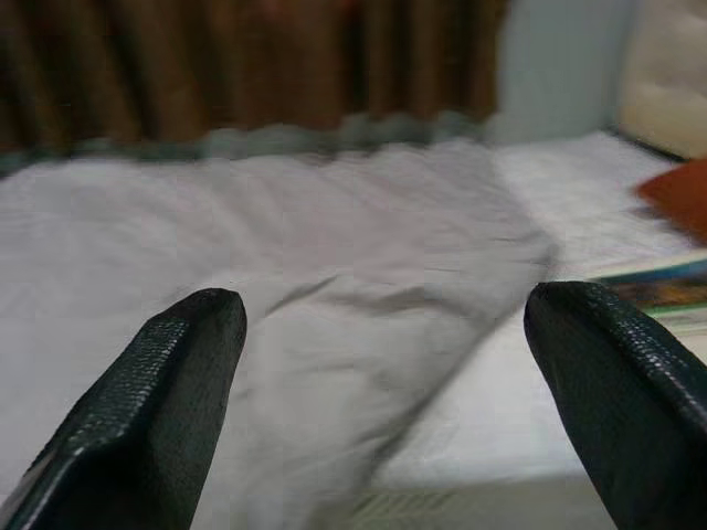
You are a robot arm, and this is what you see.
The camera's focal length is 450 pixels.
[request] So how far away from us is the surface at column 431, row 445 in this picture? Use a full sentence.
[reply] Along the camera's viewing axis, the surface at column 431, row 445 is 47 cm out.
[request] Judge whether the surface at column 407, row 178 lies more than 200 cm away from the camera.
[reply] No.
[request] Does the surface at column 30, row 57 lie beyond 200 cm of the camera?
[reply] No.
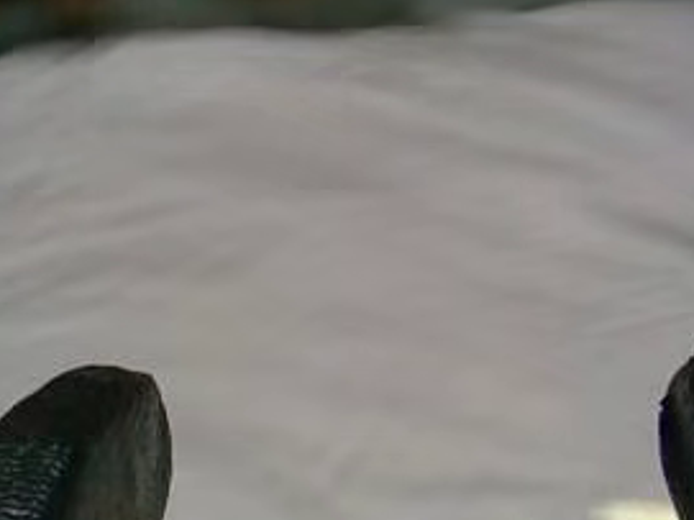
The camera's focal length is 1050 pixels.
[request] So how far away from us is the surface at column 505, row 357 in this picture? Use a full sentence.
[reply] Along the camera's viewing axis, the surface at column 505, row 357 is 58 cm out.
[request] Judge whether the surface at column 116, row 321 lies more than 200 cm away from the camera.
[reply] No.
[request] Does the surface at column 423, row 83 lie beyond 69 cm of the camera?
[reply] Yes.
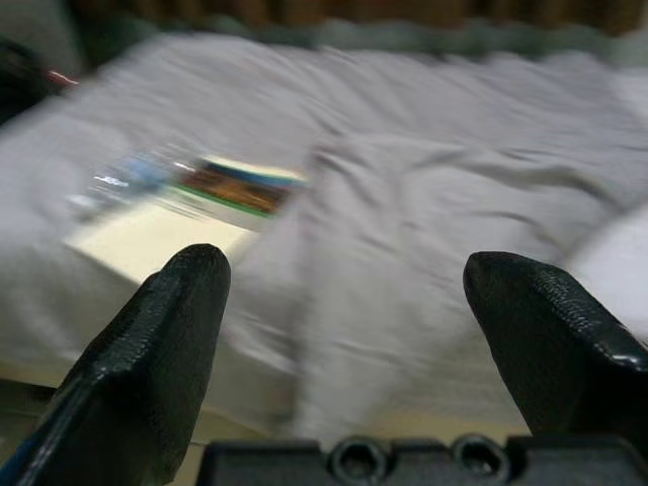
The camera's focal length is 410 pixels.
[request] So how far away from us is the surface at column 513, row 264 in this picture? Use a full sentence.
[reply] Along the camera's viewing axis, the surface at column 513, row 264 is 9 cm out.
[request] Judge whether the surface at column 55, row 357 lies more than 40 cm away from the camera.
[reply] Yes.
[request] Does the surface at column 495, row 100 lie beyond 200 cm of the camera?
[reply] No.
